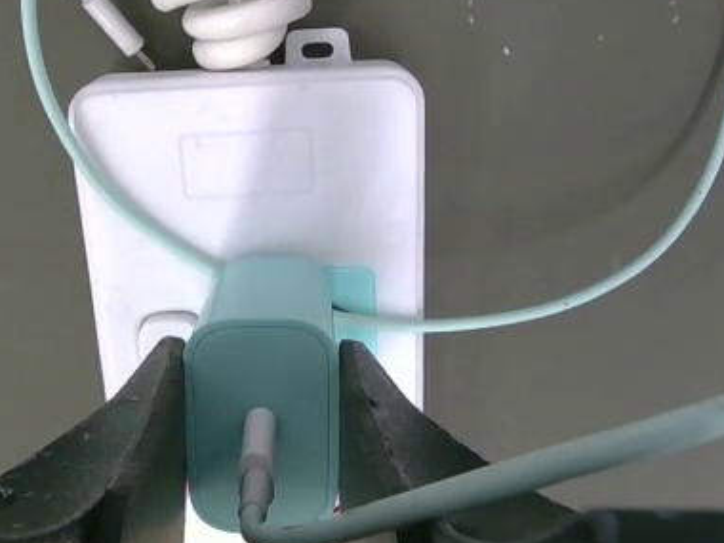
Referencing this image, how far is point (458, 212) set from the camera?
203 mm

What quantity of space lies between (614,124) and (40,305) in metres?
0.161

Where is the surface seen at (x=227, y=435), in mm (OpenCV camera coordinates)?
(-17, 21, 94)

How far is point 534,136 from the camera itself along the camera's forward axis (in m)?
0.199

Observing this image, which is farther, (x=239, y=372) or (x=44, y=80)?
(x=44, y=80)

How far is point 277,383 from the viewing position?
0.382ft

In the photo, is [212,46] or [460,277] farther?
[460,277]

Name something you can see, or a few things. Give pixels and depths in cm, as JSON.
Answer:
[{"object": "teal plug", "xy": [260, 391], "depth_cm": 11.2}]

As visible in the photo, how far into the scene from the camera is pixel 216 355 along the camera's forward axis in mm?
130

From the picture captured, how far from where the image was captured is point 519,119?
197mm

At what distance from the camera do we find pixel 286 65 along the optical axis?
169 mm

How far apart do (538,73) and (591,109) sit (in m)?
0.017

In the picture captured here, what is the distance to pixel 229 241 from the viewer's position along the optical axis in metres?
0.170

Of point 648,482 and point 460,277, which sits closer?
point 460,277

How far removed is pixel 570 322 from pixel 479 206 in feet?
0.145

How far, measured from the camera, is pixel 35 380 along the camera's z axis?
0.206 meters

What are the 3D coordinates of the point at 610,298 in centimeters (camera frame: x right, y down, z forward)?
(6.9, 0.7, 21.6)
